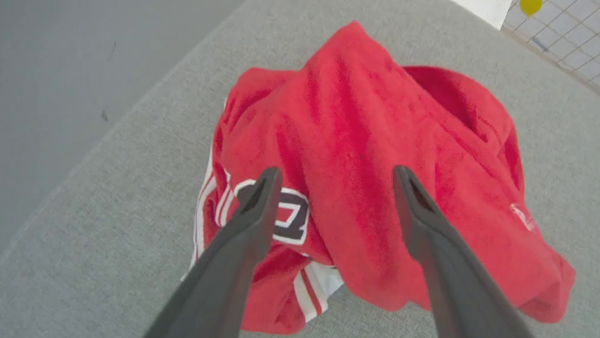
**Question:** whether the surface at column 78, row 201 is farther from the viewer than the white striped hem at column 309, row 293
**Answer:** yes

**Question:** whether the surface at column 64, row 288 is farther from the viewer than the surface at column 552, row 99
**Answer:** no

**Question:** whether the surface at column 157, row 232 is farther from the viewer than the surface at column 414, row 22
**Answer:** no

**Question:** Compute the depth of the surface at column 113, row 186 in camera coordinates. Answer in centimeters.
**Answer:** 21.2 cm

